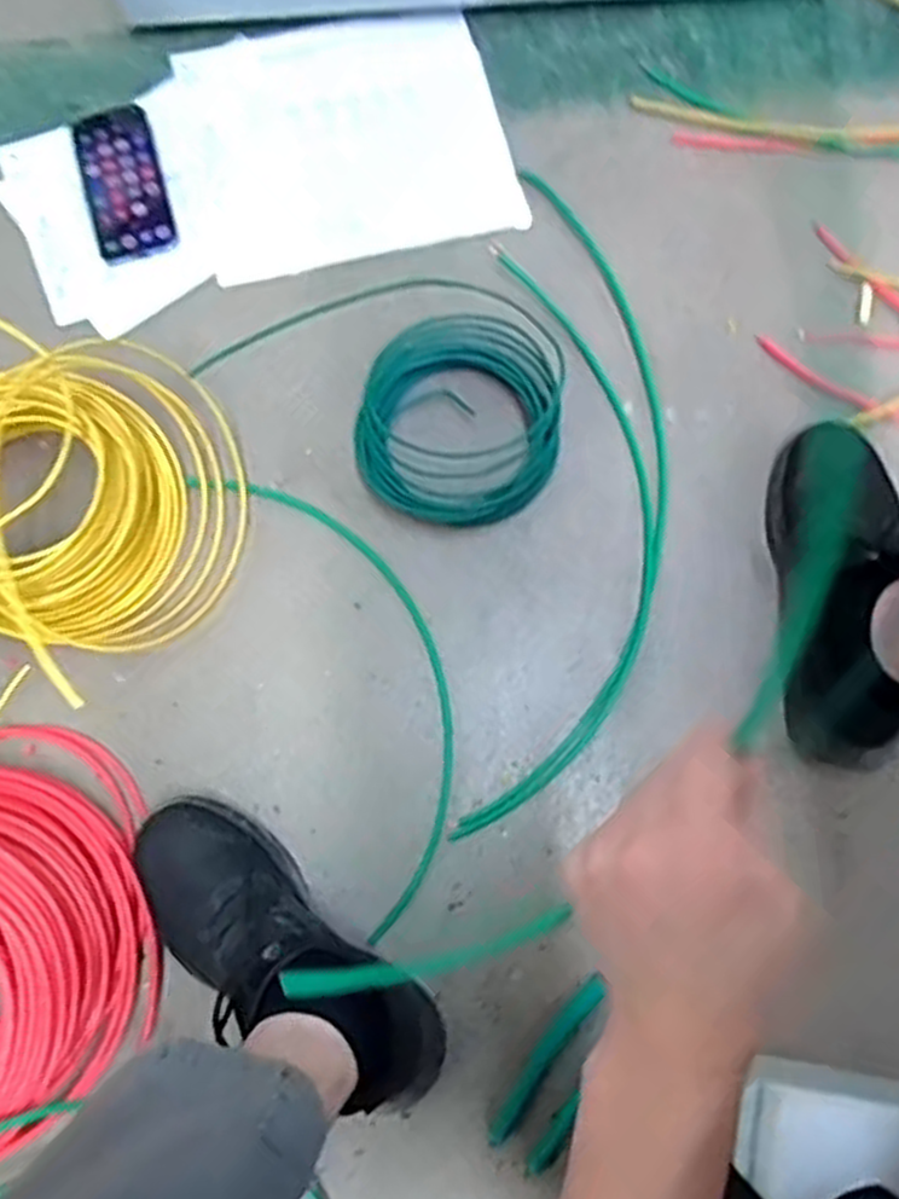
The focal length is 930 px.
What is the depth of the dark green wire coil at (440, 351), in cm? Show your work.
Edges: (461, 313), (461, 528)
Physical span across the line of sight: about 18.5 cm
Apparent span = 528 - 313 = 215 px
Depth = focal length * physical span / apparent span = 930 * 18.5 / 215 = 80.0 cm
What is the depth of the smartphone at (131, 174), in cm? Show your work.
Edges: (105, 111), (142, 259)
Physical span across the line of sight: about 14.5 cm
Apparent span = sqrt((142 - 105)^2 + (259 - 111)^2) = 153 px
Depth = focal length * physical span / apparent span = 930 * 14.5 / 153 = 88.1 cm
